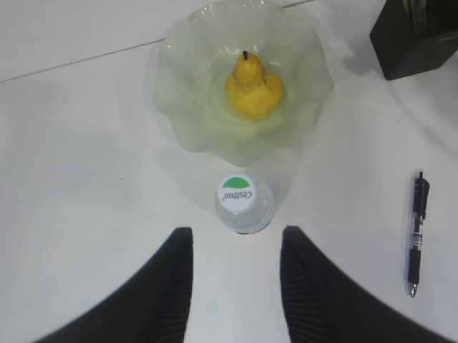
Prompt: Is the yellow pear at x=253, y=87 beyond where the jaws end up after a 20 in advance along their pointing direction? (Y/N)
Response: N

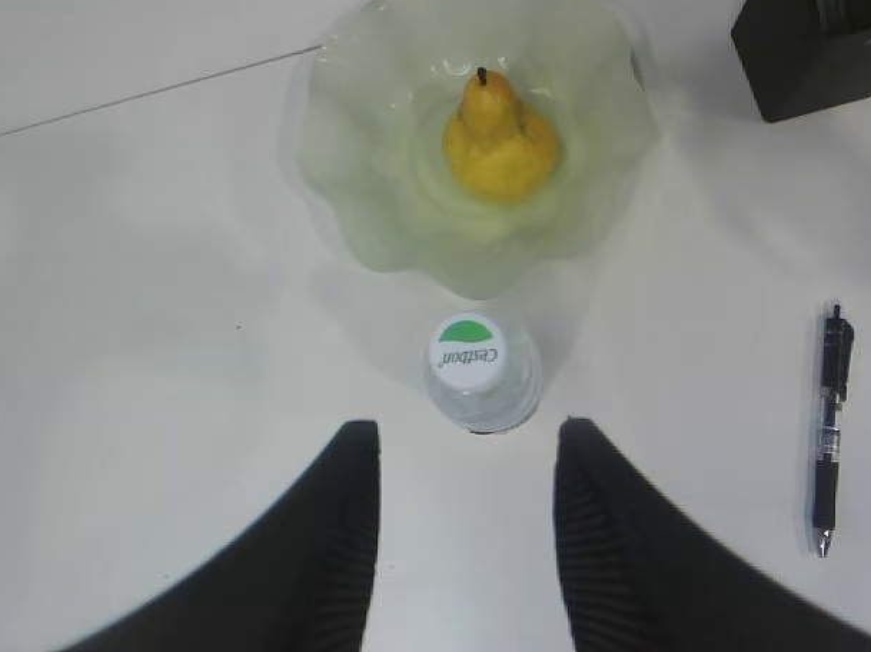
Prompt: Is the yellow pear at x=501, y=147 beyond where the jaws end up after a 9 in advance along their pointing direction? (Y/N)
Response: Y

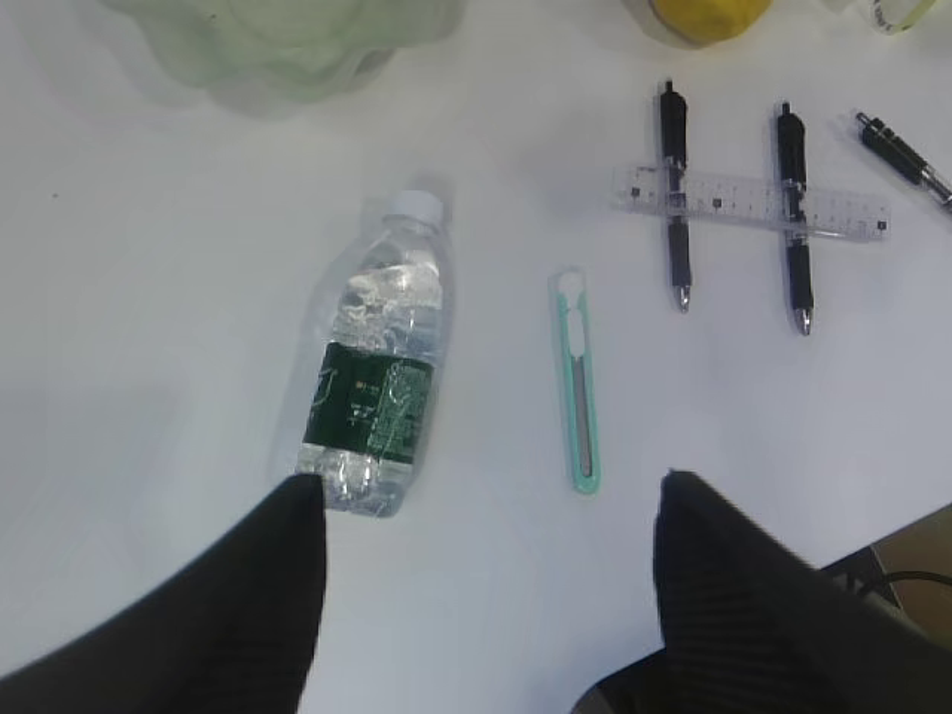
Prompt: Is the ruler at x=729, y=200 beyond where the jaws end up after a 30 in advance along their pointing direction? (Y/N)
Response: N

